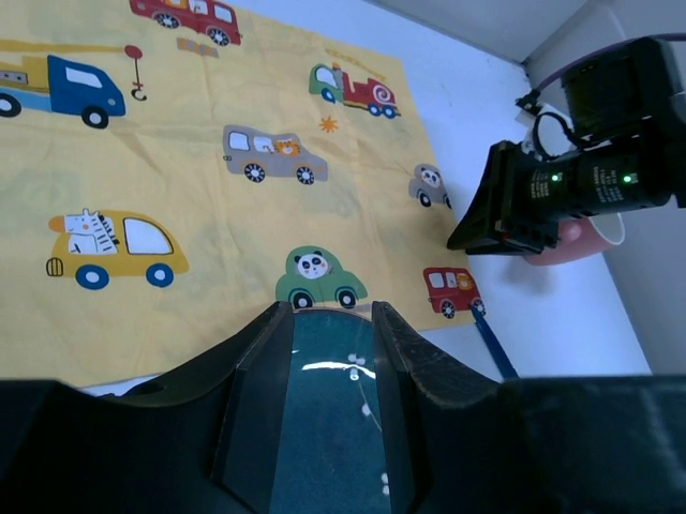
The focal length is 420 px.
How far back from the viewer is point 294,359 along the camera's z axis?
314 millimetres

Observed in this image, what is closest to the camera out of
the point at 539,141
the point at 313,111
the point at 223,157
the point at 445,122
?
the point at 223,157

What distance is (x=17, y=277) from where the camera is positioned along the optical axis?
0.818 feet

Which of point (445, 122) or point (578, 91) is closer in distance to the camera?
point (578, 91)

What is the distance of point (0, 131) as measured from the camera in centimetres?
27.5

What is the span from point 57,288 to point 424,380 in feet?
0.873

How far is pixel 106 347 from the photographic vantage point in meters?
0.261

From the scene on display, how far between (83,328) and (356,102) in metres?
0.367

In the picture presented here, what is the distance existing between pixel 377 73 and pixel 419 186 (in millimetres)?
166

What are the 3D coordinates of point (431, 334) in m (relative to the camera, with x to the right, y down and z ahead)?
(0.084, 0.071, 0.413)

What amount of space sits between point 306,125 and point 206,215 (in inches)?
6.17

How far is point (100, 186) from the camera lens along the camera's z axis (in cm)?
29.6

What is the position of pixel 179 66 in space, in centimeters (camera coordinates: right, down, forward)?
(-14.9, -17.6, 37.2)

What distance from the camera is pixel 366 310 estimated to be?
1.248ft

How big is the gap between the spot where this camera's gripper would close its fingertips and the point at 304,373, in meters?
0.182

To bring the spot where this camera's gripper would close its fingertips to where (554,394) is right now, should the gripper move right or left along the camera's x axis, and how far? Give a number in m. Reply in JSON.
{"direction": "right", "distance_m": 0.022}

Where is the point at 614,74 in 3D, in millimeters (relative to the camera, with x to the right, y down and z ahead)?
(191, -134, 295)

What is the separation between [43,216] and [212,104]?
0.173 m

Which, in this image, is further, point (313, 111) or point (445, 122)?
point (445, 122)

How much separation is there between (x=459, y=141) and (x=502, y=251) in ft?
0.677

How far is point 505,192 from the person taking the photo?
38.3 cm

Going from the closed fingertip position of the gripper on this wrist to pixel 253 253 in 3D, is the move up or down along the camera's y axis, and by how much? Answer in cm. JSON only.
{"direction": "up", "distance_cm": 2.4}

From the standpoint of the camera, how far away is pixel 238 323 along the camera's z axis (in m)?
0.313

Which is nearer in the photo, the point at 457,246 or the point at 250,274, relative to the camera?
the point at 250,274

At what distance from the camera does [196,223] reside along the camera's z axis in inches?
12.79

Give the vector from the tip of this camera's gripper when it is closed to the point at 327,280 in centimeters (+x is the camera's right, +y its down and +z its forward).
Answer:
(-1.1, -0.1, 22.2)

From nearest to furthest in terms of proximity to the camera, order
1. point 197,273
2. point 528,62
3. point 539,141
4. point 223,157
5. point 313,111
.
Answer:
point 197,273, point 223,157, point 539,141, point 313,111, point 528,62
